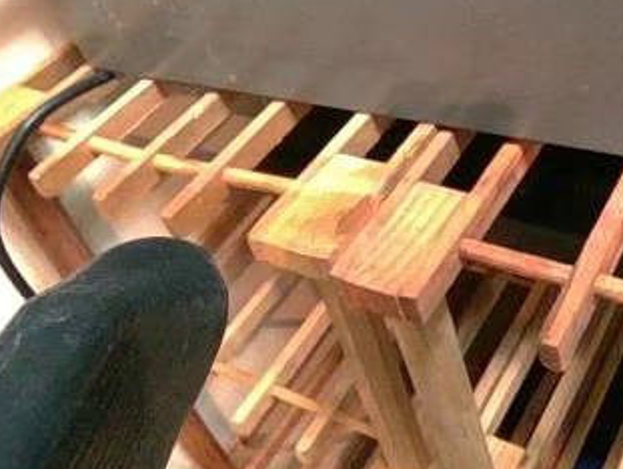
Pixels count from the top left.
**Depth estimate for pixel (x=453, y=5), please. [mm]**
About 268 millimeters.

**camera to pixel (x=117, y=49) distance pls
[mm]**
Looks like 418 millimeters.

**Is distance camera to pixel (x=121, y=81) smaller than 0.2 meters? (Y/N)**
N

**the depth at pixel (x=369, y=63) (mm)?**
It's roughly 315 millimeters from the lens.

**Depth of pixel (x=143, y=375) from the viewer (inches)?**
The camera is 3.1 inches from pixel (x=143, y=375).

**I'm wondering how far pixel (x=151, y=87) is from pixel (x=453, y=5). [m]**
About 0.193 meters, straight-line.

